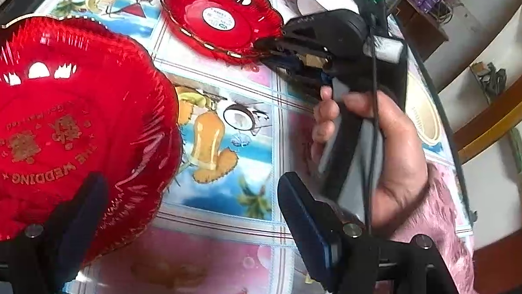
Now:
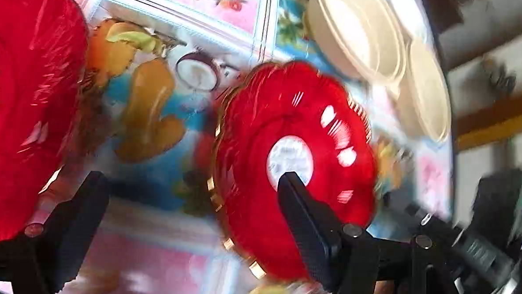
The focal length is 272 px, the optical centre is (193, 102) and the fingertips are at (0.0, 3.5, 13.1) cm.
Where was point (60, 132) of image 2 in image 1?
[161, 166]
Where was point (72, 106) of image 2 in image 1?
[168, 146]
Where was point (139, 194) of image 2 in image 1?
[213, 206]
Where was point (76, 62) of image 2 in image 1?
[169, 113]
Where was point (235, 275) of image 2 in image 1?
[295, 260]
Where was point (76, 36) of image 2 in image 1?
[165, 94]
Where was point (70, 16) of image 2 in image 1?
[157, 79]
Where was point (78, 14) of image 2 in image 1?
[163, 78]
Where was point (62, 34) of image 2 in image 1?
[151, 92]
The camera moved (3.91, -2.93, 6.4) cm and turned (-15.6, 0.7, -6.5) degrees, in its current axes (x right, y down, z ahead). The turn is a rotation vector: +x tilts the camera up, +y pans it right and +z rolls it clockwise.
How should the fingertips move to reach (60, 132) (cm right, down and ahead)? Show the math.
Match in image 1: (161, 166)
Lens distortion: too large to triangulate
Depth ≈ 11.6 cm
Right of the camera ≈ -6.2 cm
Down from the camera ≈ 1.4 cm
Offset = (right, down, depth) − fingertips = (-6.2, 1.4, 11.6) − (0.0, 3.5, 13.1) = (-6.2, -2.1, -1.5) cm
Is that point where the fingertips would close? no
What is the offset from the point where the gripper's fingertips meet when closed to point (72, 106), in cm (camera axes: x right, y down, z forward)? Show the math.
Match in image 1: (168, 146)
Lens distortion: too large to triangulate
Depth ≈ 11.5 cm
Right of the camera ≈ -5.5 cm
Down from the camera ≈ 0.2 cm
Offset = (right, down, depth) − fingertips = (-5.5, 0.2, 11.5) − (0.0, 3.5, 13.1) = (-5.5, -3.3, -1.6) cm
Is that point where the fingertips would close? no
